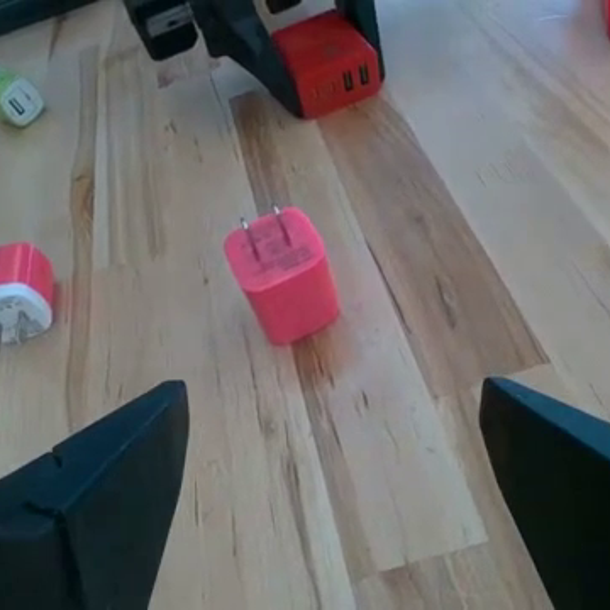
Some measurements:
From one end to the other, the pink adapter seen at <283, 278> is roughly two inches.
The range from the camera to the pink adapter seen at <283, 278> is eight inches.
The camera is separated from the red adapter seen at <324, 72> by twelve inches.
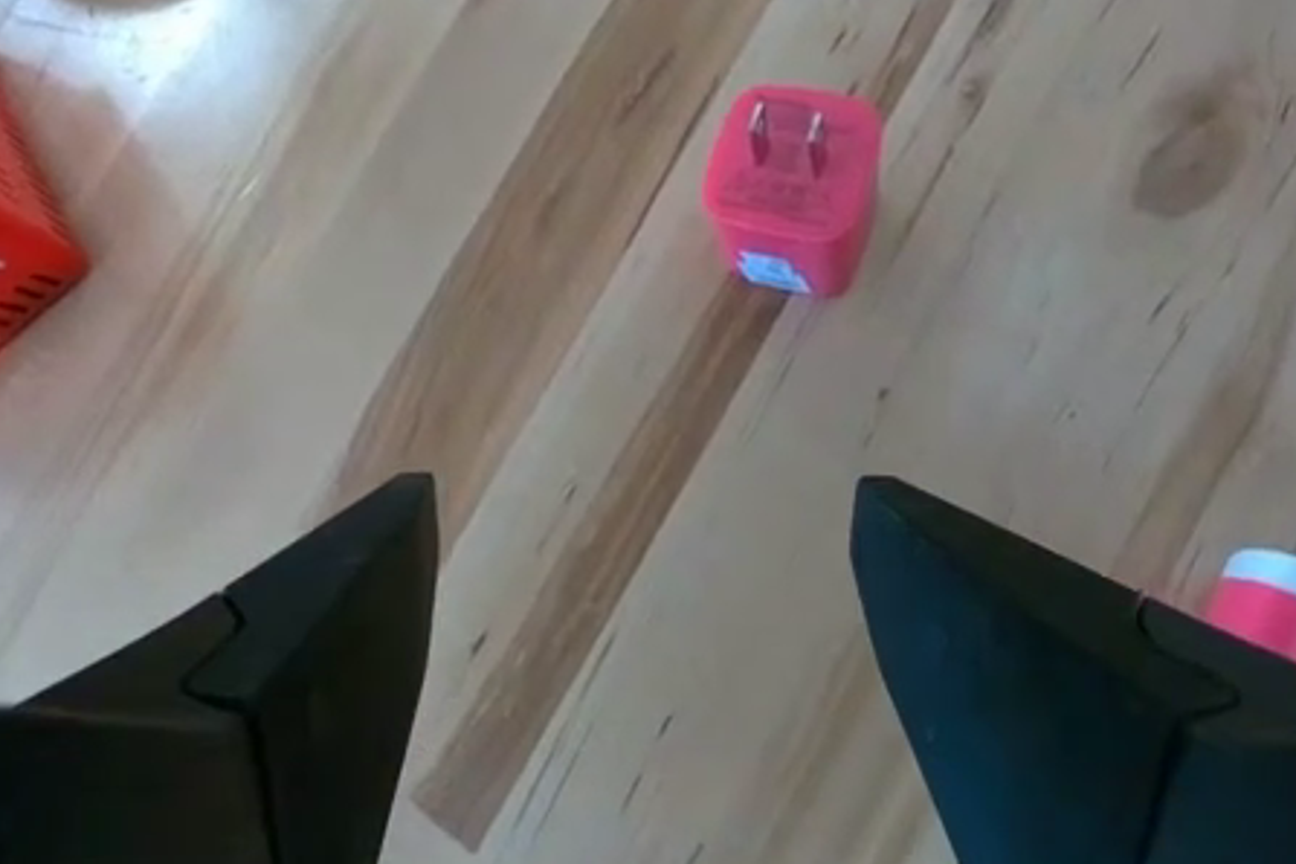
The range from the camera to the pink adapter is eight inches.
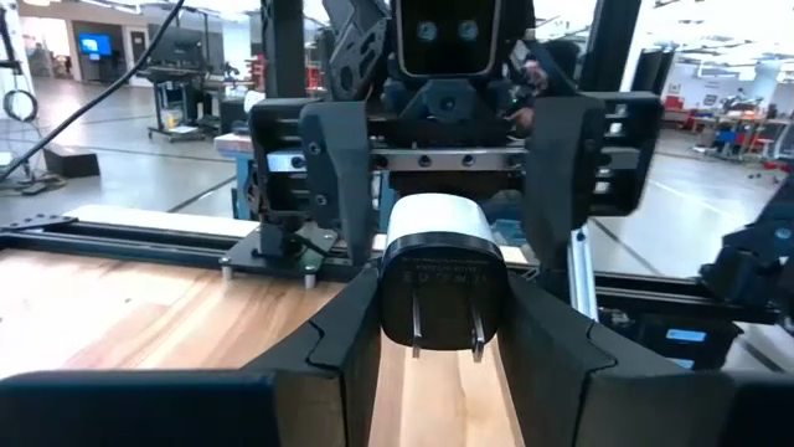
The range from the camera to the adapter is four inches.
